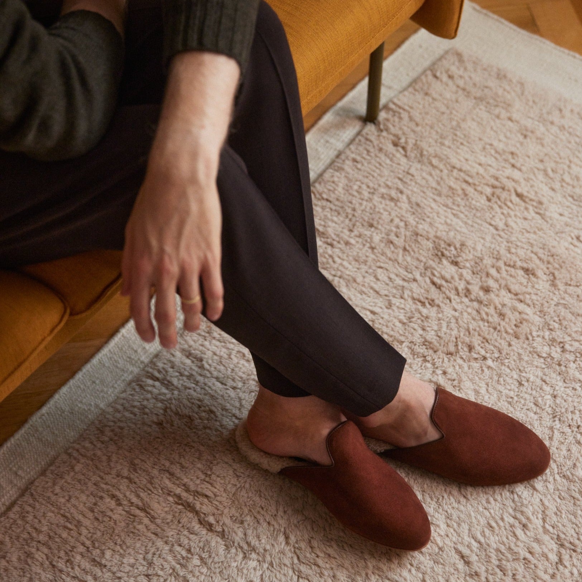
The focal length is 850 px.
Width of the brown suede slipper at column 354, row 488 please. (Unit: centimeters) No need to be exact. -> I'd say 9 cm.
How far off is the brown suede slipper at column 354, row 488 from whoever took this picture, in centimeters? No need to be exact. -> I'd estimate 101 cm.
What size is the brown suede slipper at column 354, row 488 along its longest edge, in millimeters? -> 260 mm or so.
